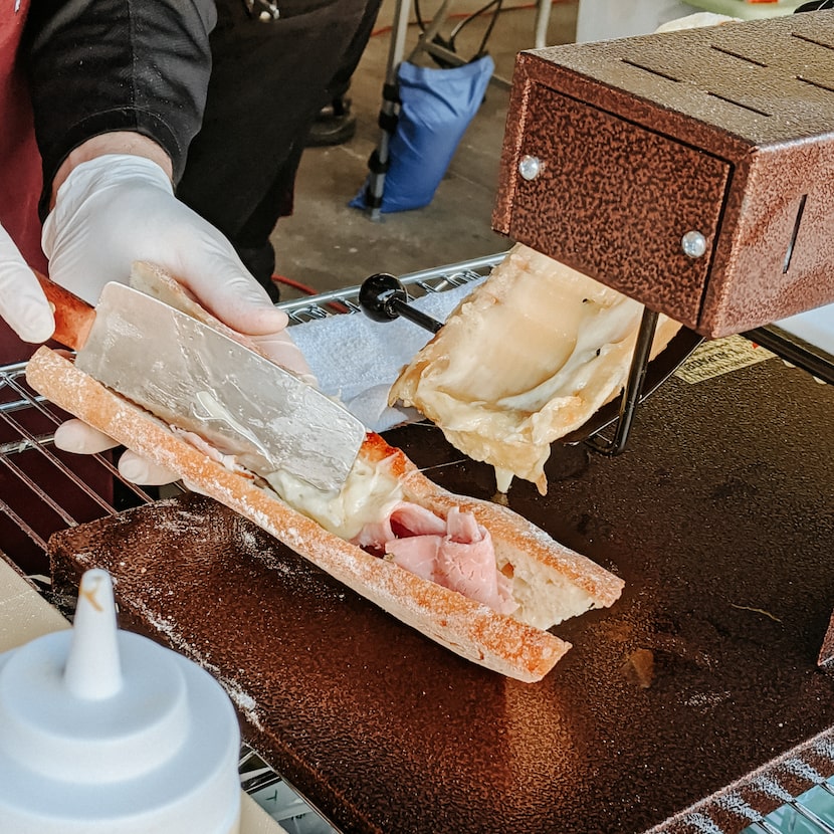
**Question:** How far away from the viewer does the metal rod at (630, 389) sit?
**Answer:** around 78.0 cm

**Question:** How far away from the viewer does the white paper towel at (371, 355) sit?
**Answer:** around 98.9 cm

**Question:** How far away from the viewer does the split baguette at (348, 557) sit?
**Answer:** around 74.1 cm

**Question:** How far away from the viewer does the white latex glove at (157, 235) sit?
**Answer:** around 87.4 cm

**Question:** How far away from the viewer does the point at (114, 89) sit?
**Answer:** around 94.1 cm

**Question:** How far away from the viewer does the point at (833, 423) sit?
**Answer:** around 91.4 cm

